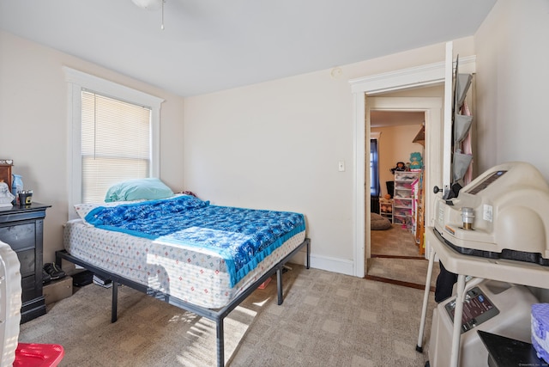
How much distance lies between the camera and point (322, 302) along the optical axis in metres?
1.93

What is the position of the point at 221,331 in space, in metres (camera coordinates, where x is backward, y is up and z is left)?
(-1.25, -0.85, 0.30)

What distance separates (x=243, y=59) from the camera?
7.86 feet

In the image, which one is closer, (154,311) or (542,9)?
(542,9)

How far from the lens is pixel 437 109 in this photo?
2.83 m

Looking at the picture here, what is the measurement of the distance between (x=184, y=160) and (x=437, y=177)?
3.77 meters

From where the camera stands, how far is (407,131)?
5.71 meters

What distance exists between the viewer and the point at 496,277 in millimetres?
800

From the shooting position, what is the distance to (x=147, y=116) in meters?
3.15

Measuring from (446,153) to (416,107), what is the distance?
1971 millimetres

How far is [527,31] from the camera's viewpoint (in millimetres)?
1192

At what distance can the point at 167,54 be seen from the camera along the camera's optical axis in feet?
7.59

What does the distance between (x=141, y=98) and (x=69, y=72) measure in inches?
30.0

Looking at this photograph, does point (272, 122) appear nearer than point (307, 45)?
No

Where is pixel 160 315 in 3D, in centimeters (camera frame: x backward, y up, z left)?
(-175, -107, 92)

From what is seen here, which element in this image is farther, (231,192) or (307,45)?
(231,192)

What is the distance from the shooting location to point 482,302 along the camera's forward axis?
1.02 m

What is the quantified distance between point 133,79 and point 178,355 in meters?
3.18

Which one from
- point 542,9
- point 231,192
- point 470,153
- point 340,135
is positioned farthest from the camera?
point 231,192

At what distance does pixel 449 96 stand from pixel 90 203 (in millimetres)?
3398

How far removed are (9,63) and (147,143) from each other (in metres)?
1.43

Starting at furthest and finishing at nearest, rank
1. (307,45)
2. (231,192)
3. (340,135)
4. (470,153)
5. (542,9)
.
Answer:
(231,192) → (340,135) → (307,45) → (470,153) → (542,9)

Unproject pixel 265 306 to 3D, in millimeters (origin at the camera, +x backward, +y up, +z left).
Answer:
(-1883, -1064, 78)
